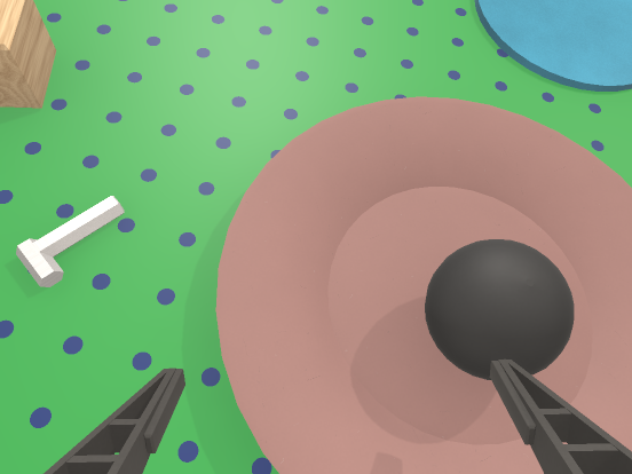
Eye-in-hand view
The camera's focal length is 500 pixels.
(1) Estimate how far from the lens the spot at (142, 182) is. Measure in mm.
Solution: Approximately 189 millimetres
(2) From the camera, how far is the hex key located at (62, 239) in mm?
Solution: Approximately 168 millimetres
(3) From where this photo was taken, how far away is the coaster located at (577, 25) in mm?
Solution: Approximately 252 millimetres
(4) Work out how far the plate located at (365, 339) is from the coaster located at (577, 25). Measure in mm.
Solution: Approximately 201 millimetres
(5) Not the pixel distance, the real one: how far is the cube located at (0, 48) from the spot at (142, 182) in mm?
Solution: Approximately 63 millimetres
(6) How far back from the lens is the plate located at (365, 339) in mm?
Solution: Approximately 165 millimetres
